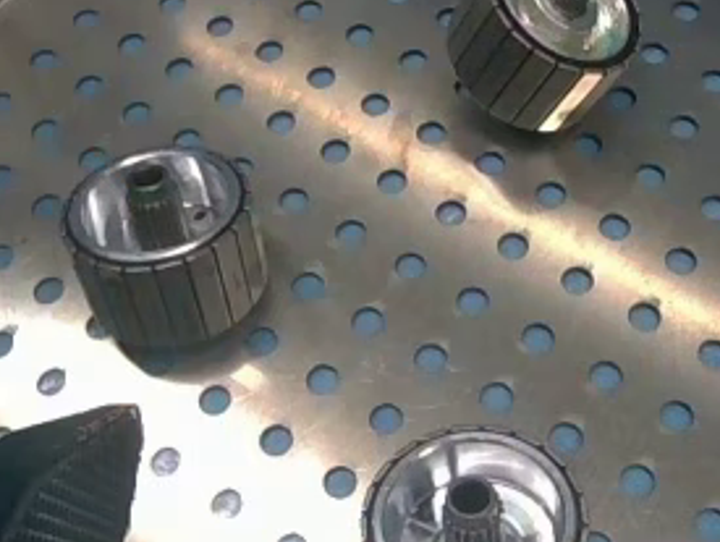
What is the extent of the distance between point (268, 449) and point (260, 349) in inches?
0.88

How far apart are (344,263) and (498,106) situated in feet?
0.162

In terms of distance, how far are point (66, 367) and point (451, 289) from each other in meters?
0.083

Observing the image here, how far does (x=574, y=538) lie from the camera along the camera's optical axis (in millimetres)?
166

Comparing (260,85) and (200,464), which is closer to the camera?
(200,464)

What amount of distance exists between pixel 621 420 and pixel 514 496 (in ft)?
0.142

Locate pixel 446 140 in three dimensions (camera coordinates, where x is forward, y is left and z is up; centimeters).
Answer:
(24.3, -2.0, 3.0)

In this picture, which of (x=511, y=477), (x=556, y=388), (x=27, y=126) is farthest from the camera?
(x=27, y=126)

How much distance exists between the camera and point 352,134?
24.5 centimetres

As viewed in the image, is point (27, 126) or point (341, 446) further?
point (27, 126)

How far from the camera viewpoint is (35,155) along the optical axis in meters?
0.247

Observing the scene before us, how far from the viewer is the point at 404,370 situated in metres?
0.215

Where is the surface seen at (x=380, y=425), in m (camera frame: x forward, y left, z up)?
(0.209, -0.004, -0.032)

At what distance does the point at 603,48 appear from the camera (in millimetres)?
225

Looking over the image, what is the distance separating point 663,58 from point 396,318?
95mm

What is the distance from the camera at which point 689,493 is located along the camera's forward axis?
198mm

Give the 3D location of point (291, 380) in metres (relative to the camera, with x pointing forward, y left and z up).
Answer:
(0.215, 0.014, -0.023)

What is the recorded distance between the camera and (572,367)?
0.213 m

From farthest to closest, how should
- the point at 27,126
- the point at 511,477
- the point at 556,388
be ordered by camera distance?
the point at 27,126 → the point at 556,388 → the point at 511,477

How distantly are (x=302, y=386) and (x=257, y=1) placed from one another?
107 mm

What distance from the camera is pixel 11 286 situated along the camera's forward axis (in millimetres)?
229

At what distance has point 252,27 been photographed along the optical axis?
0.263 m
